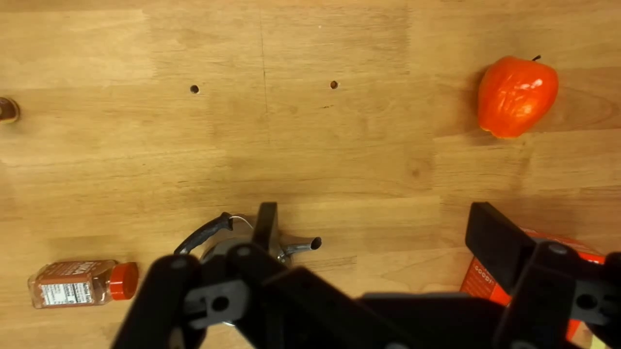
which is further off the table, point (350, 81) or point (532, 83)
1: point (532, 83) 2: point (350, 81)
1
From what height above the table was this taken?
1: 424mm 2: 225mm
1
